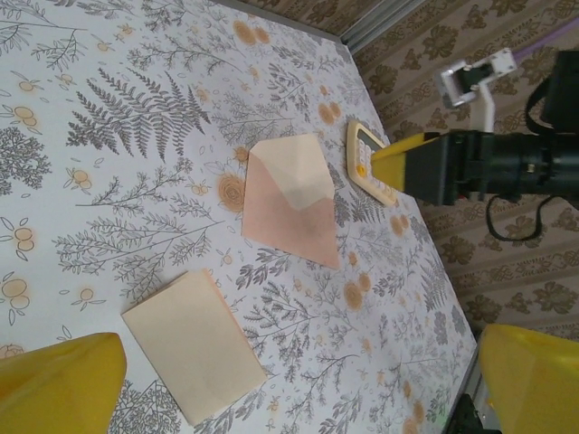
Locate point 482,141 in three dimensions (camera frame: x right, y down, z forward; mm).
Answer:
(157, -63, 290)

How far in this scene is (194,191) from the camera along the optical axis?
0.355m

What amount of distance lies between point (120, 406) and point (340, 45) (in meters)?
0.741

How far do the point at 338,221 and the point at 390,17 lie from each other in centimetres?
51.9

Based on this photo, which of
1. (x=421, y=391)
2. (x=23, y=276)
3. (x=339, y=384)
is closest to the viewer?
(x=23, y=276)

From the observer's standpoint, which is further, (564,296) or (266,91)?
(564,296)

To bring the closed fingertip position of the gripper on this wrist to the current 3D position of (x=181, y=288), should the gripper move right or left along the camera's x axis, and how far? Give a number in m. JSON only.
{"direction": "left", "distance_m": 0.089}

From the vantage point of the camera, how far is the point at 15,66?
0.896 feet

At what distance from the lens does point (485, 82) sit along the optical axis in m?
0.305

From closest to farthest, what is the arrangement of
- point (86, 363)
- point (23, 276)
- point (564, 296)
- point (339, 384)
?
point (86, 363), point (23, 276), point (339, 384), point (564, 296)

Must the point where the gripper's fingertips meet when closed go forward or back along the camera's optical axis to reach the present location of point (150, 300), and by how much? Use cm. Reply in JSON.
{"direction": "forward", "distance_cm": 17.5}

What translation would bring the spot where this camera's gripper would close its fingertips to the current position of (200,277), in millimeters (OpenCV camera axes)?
(-76, 13, 188)

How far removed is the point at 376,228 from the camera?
0.595 meters

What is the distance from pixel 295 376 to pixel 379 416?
156 millimetres

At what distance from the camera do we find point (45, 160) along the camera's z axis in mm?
266

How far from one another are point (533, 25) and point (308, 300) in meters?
0.640

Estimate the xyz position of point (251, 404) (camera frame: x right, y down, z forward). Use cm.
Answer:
(-3.7, 17.2, 32.1)

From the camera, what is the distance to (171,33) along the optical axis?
40.5cm

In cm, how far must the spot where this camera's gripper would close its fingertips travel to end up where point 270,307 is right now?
28.9

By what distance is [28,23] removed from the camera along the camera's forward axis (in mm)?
291

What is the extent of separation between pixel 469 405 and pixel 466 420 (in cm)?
3.6

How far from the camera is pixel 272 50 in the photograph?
1.803 feet

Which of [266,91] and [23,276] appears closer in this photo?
[23,276]

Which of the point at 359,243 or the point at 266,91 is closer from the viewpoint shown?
the point at 266,91

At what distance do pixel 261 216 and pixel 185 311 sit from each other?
161mm

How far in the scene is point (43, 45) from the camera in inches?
11.56

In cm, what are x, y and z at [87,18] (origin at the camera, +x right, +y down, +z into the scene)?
(-19.6, -19.0, 33.2)
